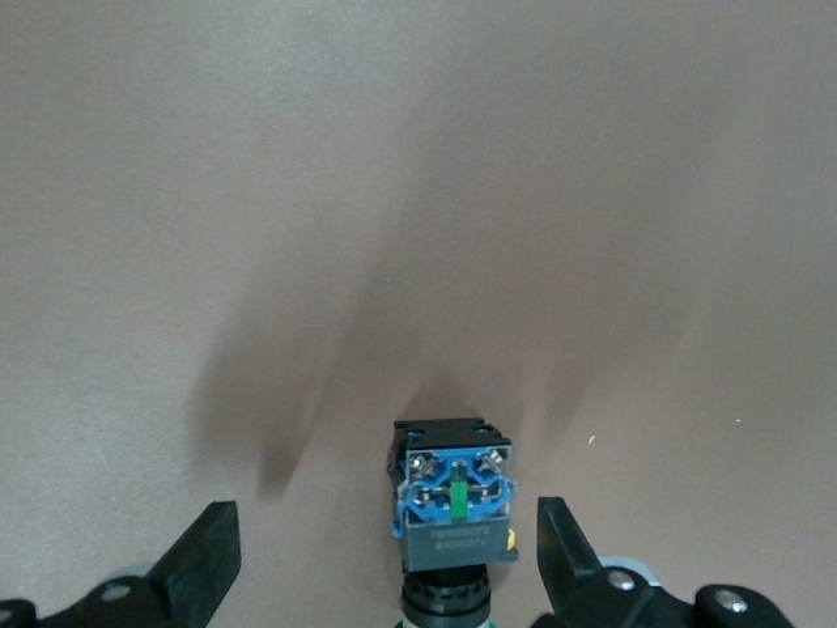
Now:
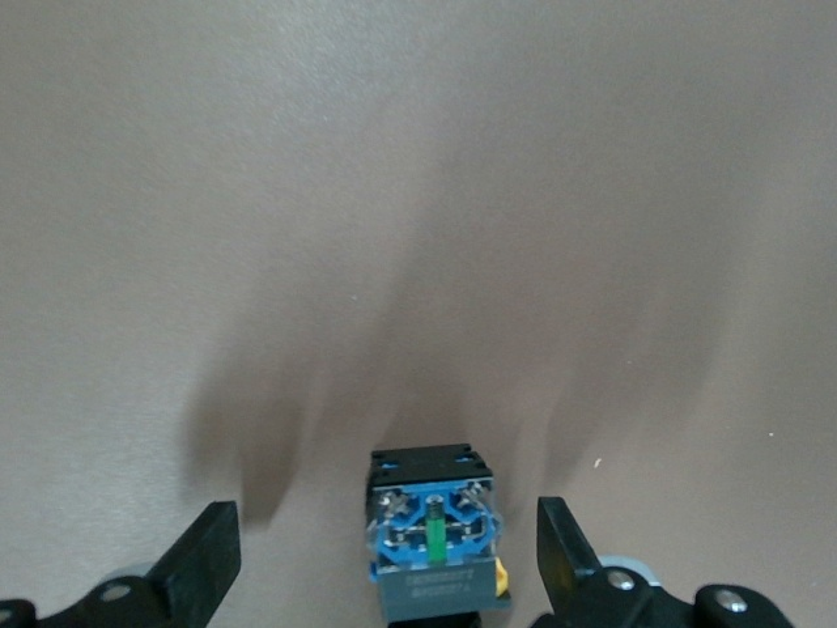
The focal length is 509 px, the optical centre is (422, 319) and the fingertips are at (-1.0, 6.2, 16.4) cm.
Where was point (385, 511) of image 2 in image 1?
[415, 473]
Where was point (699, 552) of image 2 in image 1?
[672, 523]
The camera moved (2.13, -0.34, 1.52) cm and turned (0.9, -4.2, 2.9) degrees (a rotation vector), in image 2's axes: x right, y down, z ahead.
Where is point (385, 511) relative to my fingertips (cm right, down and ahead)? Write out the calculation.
In image 1: (415, 473)
Lens distortion: small
Corrected for the turn = (415, 473) rotated by (-0.9, 4.2, -2.9) degrees = (460, 481)
Parallax in x = 460 − 385 = 75 px
Pixels from centre = 460 − 422 = 38 px
Depth = (focal length × move right − pixels from centre × move ahead) ÷ parallax = (509 × 2.13 − 38 × 1.52) ÷ 75 = (1084.17 − 57.76) ÷ 75 = 1026.41 ÷ 75 = 13.7 cm
Right of the camera = (x − centre x) × depth ÷ focal length = (385 − 422) × 13.7 ÷ 509 = -1.0 cm
Down from the camera = (y − centre y) × depth ÷ focal length = (511 − 319) × 13.7 ÷ 509 = 5.2 cm
Offset = (right, down, depth) − fingertips = (-1.0, 5.2, 13.7) − (-1.0, 6.2, 16.4) = (0.0, -1.0, -2.7) cm
Between the fingers? maybe
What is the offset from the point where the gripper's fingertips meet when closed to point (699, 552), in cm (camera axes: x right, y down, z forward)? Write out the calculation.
In image 1: (672, 523)
Lens distortion: small
Corrected for the turn = (672, 523) rotated by (-0.9, 4.2, -2.9) degrees = (733, 526)
Parallax in x = 733 − 699 = 34 px
Pixels from centre = 733 − 422 = 311 px
Depth = (focal length × move right − pixels from centre × move ahead) ÷ parallax = (509 × 2.13 − 311 × 1.52) ÷ 34 = (1084.17 − 472.72) ÷ 34 = 611.45 ÷ 34 = 18.0 cm
Right of the camera = (x − centre x) × depth ÷ focal length = (699 − 422) × 18.0 ÷ 509 = 9.8 cm
Down from the camera = (y − centre y) × depth ÷ focal length = (552 − 319) × 18.0 ÷ 509 = 8.2 cm
Offset = (right, down, depth) − fingertips = (9.8, 8.2, 18.0) − (-1.0, 6.2, 16.4) = (10.8, 2.0, 1.6) cm
Between the fingers? no
